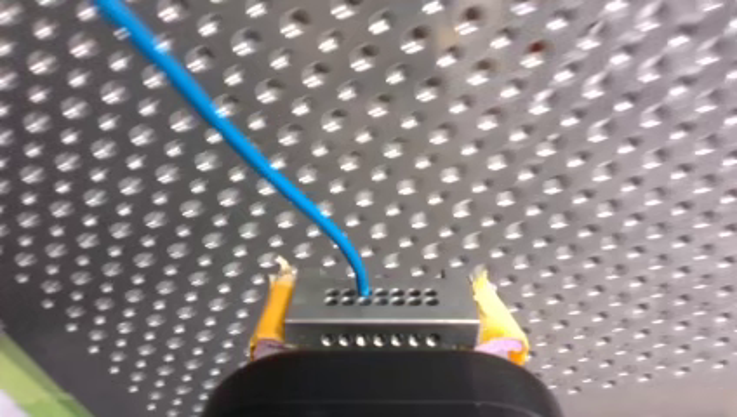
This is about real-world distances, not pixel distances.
**What's the straight distance from point x=586, y=86 over to point x=652, y=148? Roughly is fine.**
roughly 4 cm

**What's the straight distance from point x=447, y=106 over to point x=294, y=119? Roughly is fine.**
roughly 6 cm

**What's the straight distance from point x=590, y=124 over to point x=586, y=186? Roughly is fine.**
roughly 3 cm

**At what distance from the camera does point x=447, y=106 appear? Roughly is fine.**
roughly 21 cm

**At what distance from the camera does point x=586, y=186 appear? Roughly is fine.**
roughly 23 cm

**Guess how far point x=586, y=86 is from the lens. Roughly is fine.**
roughly 20 cm

